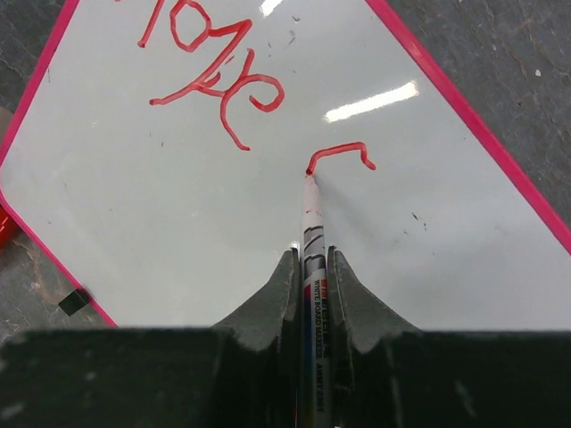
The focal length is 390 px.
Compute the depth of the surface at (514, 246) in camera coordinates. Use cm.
Approx. 15.7 centimetres
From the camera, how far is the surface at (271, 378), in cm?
Approx. 6.4 centimetres
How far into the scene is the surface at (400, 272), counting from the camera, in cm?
Approx. 18.4 centimetres
